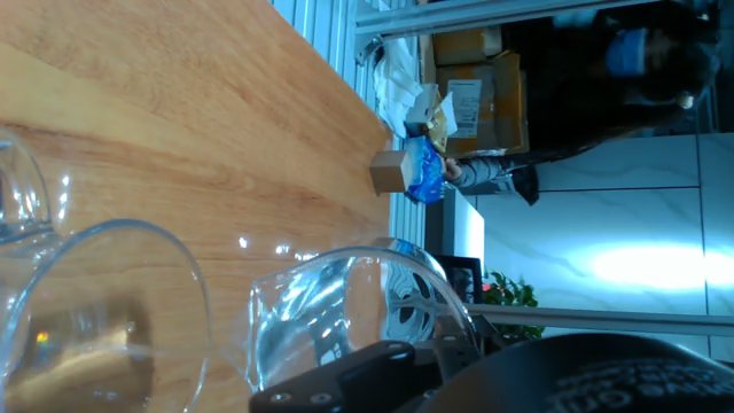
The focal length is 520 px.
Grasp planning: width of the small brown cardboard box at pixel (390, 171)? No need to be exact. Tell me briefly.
0.07 m
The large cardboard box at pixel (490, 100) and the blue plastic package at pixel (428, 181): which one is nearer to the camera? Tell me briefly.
The blue plastic package is in front.
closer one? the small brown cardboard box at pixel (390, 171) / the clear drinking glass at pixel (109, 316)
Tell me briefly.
The clear drinking glass is nearer the lens.
